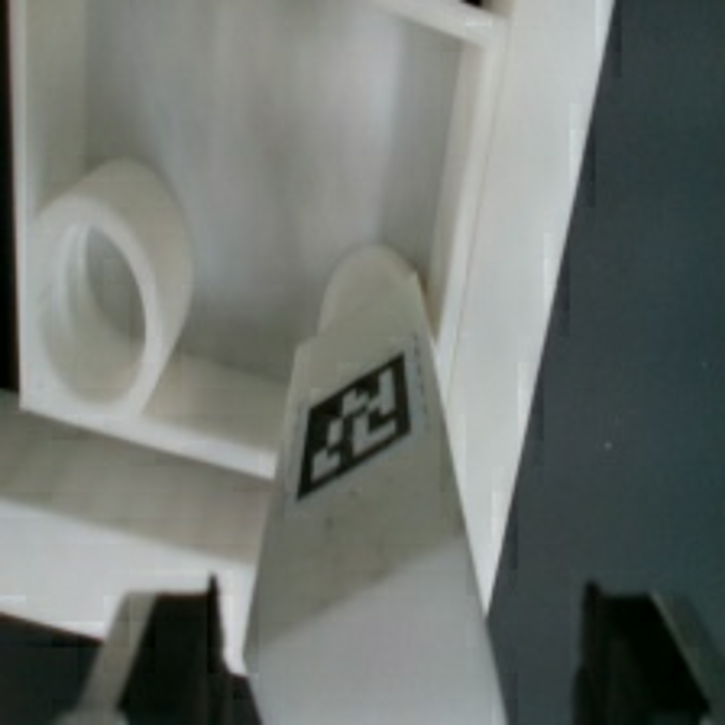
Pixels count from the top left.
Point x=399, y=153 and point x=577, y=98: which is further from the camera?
point x=399, y=153

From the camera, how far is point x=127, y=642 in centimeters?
7.3

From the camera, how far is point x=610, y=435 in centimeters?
16.4

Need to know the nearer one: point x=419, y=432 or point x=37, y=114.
point x=419, y=432

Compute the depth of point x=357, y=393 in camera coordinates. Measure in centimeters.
9.9

